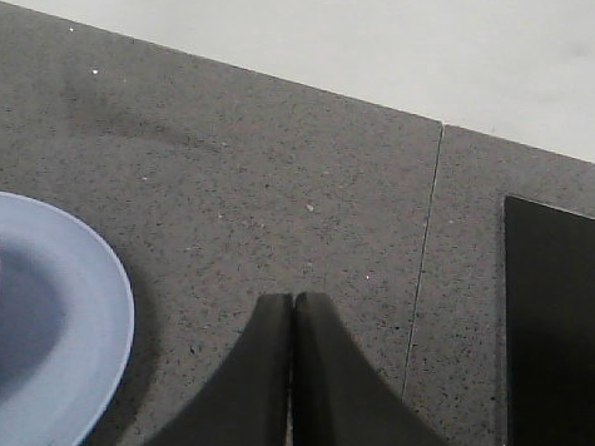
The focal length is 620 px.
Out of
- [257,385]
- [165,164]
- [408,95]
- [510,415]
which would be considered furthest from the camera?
[408,95]

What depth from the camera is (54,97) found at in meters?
0.53

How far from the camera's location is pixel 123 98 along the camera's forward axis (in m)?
0.54

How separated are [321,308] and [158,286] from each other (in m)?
0.29

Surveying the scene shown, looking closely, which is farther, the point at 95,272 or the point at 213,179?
the point at 213,179

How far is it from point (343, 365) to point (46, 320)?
0.29 metres

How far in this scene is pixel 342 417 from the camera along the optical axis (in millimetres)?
76

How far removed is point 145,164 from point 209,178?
0.166 feet

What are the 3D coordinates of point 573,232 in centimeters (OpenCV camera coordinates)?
(21.7, 0.7, 48.9)

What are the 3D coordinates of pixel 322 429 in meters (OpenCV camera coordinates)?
(0.003, 0.024, 0.074)

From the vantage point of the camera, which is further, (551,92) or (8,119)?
(551,92)

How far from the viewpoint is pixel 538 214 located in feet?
1.64

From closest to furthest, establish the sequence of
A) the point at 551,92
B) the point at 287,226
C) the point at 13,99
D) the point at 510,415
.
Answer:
the point at 510,415, the point at 287,226, the point at 13,99, the point at 551,92

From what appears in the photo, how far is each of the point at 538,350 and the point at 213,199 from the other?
24.1 centimetres

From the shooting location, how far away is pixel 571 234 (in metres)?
0.49

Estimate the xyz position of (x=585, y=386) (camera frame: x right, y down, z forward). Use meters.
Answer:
(0.171, 0.096, 0.374)

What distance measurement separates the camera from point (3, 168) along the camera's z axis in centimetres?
44.5

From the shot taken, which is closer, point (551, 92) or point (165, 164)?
point (165, 164)

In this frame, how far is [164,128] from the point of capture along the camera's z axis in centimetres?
51.7

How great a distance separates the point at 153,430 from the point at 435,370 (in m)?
0.16

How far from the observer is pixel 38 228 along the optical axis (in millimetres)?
376

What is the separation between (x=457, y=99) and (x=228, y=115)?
21.7cm

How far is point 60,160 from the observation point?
0.46 meters
